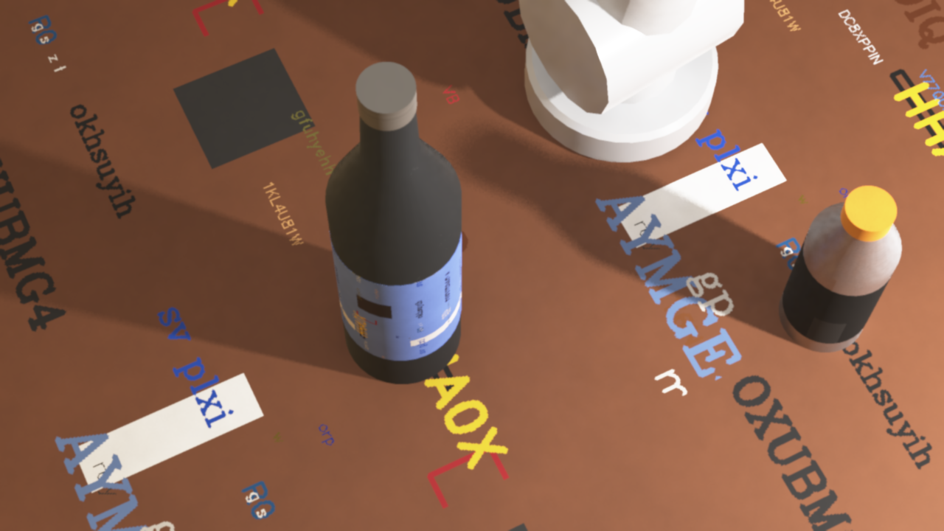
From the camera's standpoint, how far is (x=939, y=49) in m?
1.217

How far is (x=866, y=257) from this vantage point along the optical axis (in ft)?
3.309

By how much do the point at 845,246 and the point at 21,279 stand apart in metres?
0.533

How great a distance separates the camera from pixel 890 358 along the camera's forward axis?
3.652ft

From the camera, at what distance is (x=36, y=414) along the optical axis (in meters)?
1.091

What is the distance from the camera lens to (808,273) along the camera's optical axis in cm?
104.4

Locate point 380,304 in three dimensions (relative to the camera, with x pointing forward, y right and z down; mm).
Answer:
(992, -53, 22)

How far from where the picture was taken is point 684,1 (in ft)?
3.404

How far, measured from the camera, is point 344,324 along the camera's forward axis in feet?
3.541

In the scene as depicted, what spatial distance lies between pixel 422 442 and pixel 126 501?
0.188 meters

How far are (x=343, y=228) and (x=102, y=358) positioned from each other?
0.255 meters

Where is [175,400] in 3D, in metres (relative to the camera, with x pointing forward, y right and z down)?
(1.096, -0.190, 0.087)

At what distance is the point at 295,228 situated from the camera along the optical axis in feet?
3.774

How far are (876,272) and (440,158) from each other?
0.907 ft

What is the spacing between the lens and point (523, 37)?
3.996 feet

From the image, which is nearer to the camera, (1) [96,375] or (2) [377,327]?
(2) [377,327]

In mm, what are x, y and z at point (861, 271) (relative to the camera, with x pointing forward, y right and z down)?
(1015, 231, 3)

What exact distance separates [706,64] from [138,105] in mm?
394

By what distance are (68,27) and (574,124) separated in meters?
0.371

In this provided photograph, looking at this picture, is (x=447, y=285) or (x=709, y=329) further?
(x=709, y=329)
